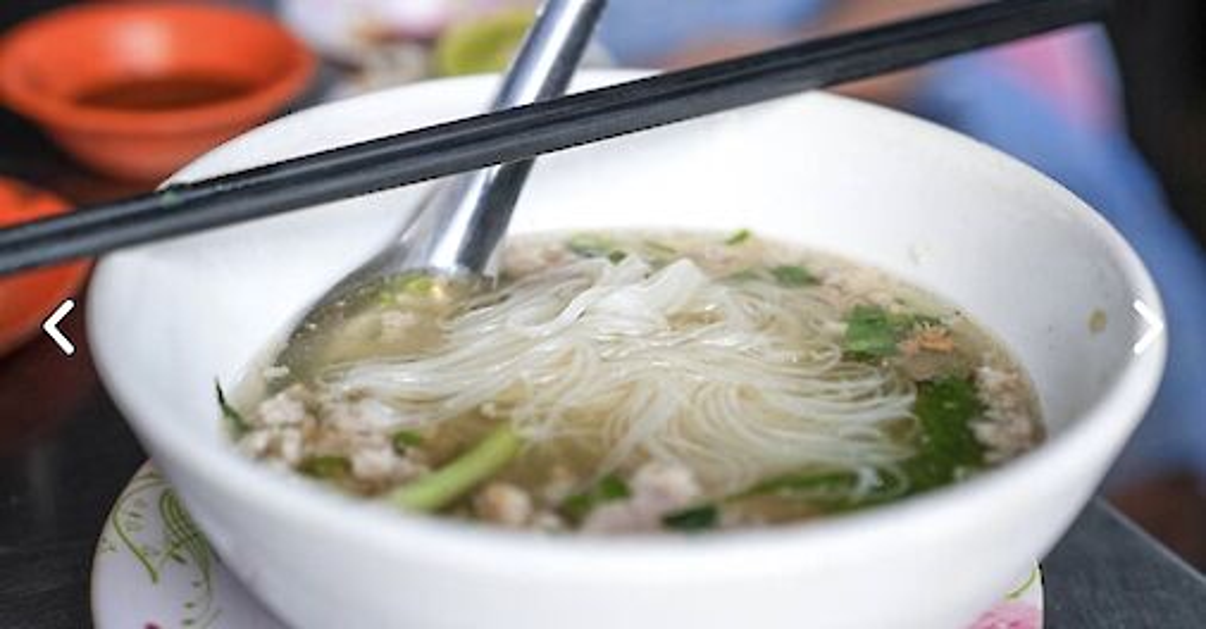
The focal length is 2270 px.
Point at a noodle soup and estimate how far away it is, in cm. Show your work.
Location: (642, 389)
Edge pixels: (220, 396), (1028, 382)
Span in pixels = sqrt((1028 - 220)^2 + (396 - 382)^2) = 808 px
Real span: about 14.3 cm
Distance = focal length * real span / span in pixels = 2270 * 14.3 / 808 = 40.2 cm
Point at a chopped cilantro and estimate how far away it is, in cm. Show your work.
Location: (945, 432)
Edge pixels: (933, 487), (954, 377)
Span in pixels = sqrt((954 - 933)^2 + (487 - 377)^2) = 112 px
Real span: about 1.9 cm
Distance = focal length * real span / span in pixels = 2270 * 1.9 / 112 = 38.5 cm
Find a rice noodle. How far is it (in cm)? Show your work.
Location: (656, 375)
Edge pixels: (332, 370), (914, 399)
Span in pixels = sqrt((914 - 332)^2 + (399 - 370)^2) = 583 px
Real span: about 10.5 cm
Distance = focal length * real span / span in pixels = 2270 * 10.5 / 583 = 40.9 cm
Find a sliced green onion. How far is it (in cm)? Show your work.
Location: (458, 472)
Edge pixels: (396, 506), (520, 439)
Span in pixels = sqrt((520 - 396)^2 + (506 - 439)^2) = 141 px
Real span: about 2.3 cm
Distance = focal length * real span / span in pixels = 2270 * 2.3 / 141 = 37.0 cm
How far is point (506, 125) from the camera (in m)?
0.377
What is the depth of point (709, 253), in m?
0.457
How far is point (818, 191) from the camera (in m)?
0.453
